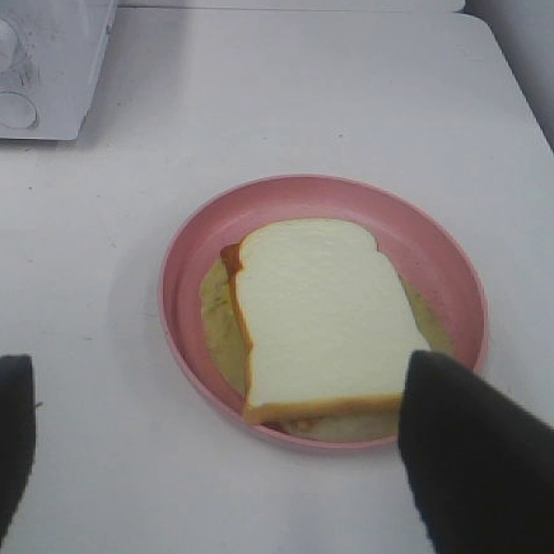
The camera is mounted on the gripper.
How far in the gripper's pointing direction does the sandwich at (321, 316) lie beyond the fingertips?
=> 22.4 cm
What depth does the camera see the pink plate at (195, 240) at?
=> 44.5 cm
What's the lateral misalignment of the pink plate at (195, 240) relative to the jaws?
=> Left 1.0 cm
